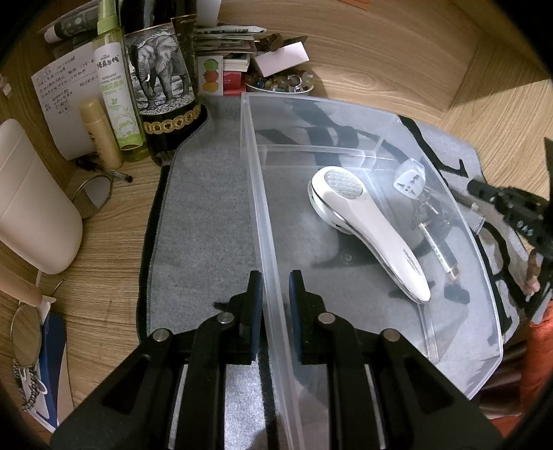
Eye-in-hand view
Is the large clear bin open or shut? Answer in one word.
Open
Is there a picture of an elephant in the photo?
Yes, there is.
Tell me how far into the scene pixel column 130, row 127 sits, measured from the camera. Use a full sentence.
Relative to the camera, pixel column 130, row 127 sits at a depth of 182 mm.
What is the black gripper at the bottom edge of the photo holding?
Nothing
